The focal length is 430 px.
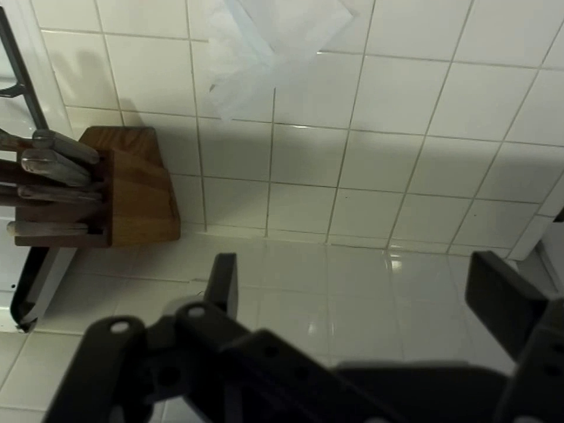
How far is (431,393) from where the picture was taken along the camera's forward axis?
0.088 metres

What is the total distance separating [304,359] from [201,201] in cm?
68.9

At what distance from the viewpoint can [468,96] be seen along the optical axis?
1.963 feet

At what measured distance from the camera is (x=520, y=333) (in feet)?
0.425

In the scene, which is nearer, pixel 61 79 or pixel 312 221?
pixel 61 79

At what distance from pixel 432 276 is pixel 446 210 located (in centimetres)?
12.8

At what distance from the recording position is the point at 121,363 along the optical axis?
0.094 metres

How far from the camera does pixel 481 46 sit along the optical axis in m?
0.550

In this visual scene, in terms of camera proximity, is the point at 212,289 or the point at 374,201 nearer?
the point at 212,289

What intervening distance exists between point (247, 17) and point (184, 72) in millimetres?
121

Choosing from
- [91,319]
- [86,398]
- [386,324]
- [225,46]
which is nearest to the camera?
[86,398]

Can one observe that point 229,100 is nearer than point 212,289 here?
No

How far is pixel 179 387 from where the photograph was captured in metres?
0.115

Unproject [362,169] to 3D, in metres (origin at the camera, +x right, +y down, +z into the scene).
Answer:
(0.130, -0.068, 0.696)

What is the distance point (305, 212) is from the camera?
0.770 m

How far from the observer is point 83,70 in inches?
23.28

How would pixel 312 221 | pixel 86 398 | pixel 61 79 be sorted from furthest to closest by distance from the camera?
1. pixel 312 221
2. pixel 61 79
3. pixel 86 398

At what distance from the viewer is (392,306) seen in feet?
2.417

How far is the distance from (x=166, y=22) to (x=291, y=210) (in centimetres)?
36.5

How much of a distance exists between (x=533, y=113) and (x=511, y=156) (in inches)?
2.96

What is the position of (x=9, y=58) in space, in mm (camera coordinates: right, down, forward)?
(-375, -211, 587)

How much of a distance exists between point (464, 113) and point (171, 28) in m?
0.416

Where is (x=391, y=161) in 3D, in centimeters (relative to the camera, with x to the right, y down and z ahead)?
(17.2, -7.9, 68.2)
